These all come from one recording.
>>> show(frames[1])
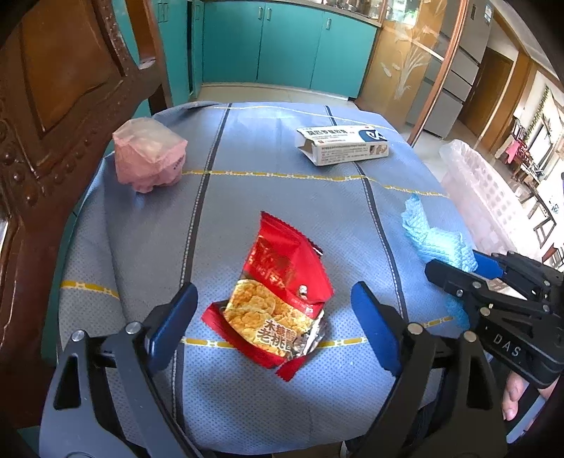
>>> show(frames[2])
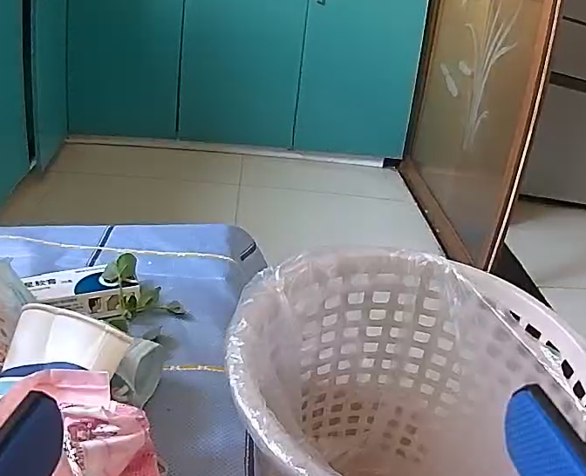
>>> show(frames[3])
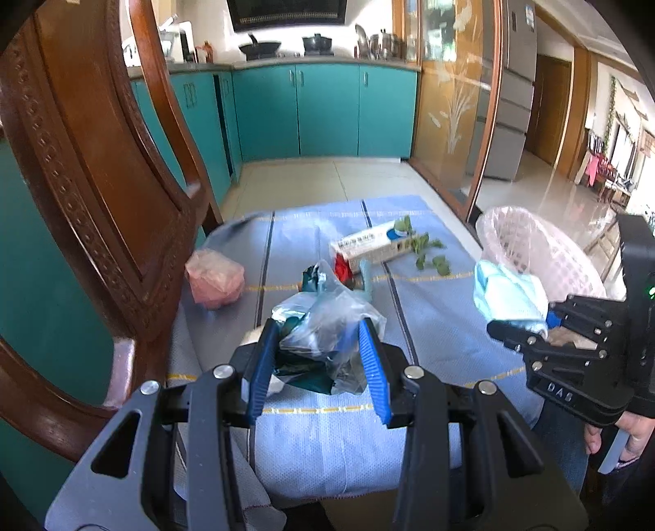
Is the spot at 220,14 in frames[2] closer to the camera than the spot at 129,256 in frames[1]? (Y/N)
N
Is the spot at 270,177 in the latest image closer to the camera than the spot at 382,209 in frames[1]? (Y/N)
N
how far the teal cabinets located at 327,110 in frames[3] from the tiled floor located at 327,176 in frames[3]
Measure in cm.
47 cm
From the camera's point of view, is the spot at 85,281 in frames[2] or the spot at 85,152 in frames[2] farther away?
the spot at 85,152 in frames[2]
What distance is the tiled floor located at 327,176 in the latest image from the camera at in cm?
156 cm
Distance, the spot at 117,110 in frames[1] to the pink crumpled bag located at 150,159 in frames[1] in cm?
7 cm
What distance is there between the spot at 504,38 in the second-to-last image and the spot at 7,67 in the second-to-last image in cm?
131 cm
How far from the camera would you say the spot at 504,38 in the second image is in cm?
121 cm
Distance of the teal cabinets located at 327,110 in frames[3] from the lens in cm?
148 cm
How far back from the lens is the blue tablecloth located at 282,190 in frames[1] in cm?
20 cm
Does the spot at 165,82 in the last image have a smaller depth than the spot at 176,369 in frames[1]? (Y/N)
N
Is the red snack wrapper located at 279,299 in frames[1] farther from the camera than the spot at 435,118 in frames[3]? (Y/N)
N
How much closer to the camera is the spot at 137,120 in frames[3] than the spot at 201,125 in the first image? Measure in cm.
8 cm
